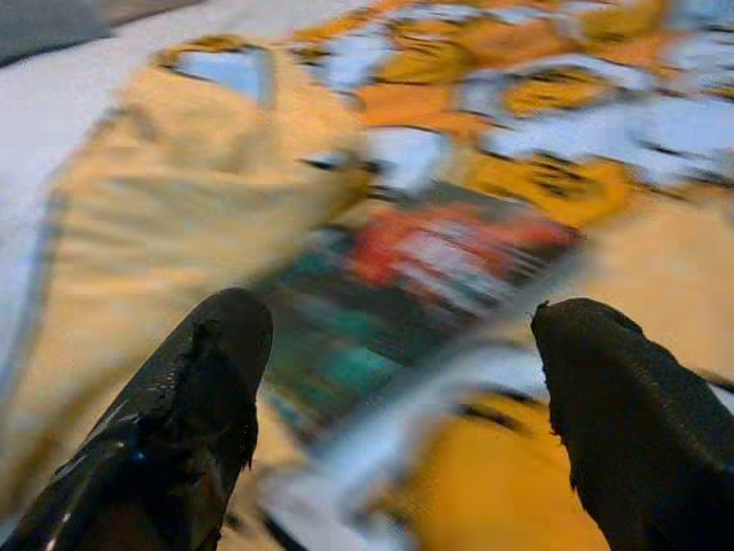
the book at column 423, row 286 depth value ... 26.0 centimeters
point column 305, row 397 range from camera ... 22.1 centimeters
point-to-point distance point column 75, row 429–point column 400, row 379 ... 15.4 centimeters
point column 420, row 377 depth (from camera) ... 21.5 centimeters
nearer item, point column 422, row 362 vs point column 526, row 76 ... Point column 422, row 362
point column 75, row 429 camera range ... 22.2 centimeters
